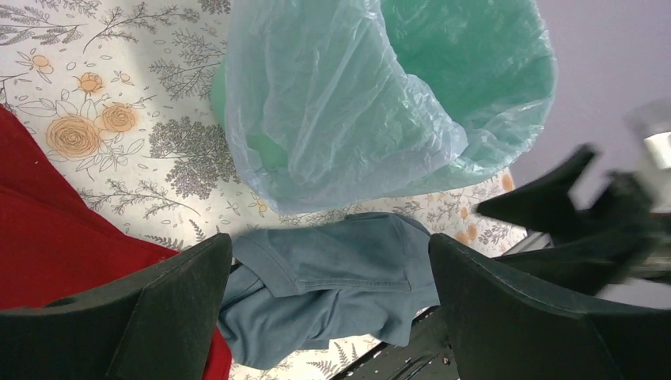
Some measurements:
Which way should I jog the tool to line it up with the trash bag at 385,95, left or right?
Right, as far as I can tell.
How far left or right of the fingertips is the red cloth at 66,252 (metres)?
Looks like 0.204 metres to the left.
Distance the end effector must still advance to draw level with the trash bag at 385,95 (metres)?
Roughly 0.070 metres ahead of the tips.
